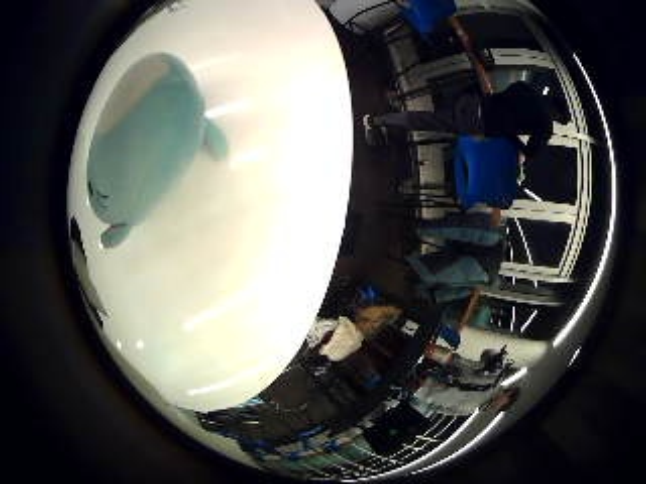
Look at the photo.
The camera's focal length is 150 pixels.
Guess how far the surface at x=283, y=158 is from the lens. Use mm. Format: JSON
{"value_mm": 148}
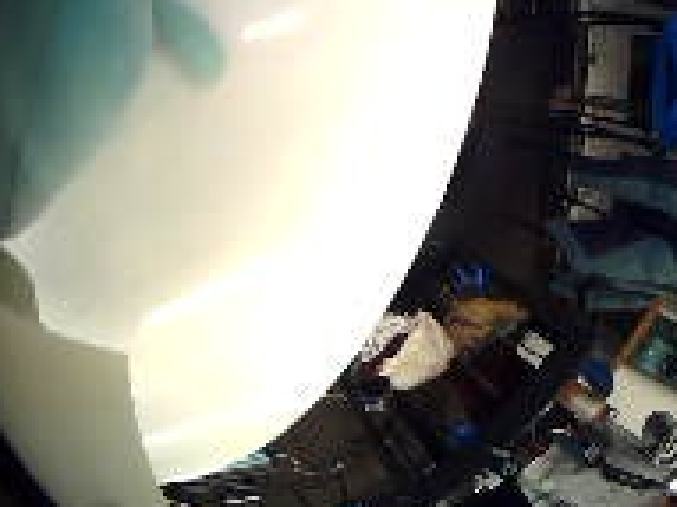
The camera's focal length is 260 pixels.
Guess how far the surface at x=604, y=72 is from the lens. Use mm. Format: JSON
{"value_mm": 889}
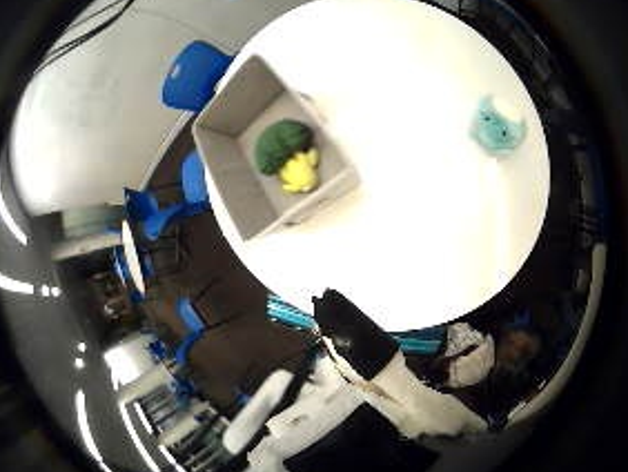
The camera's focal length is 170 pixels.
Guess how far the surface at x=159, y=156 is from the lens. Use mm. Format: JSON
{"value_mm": 2132}
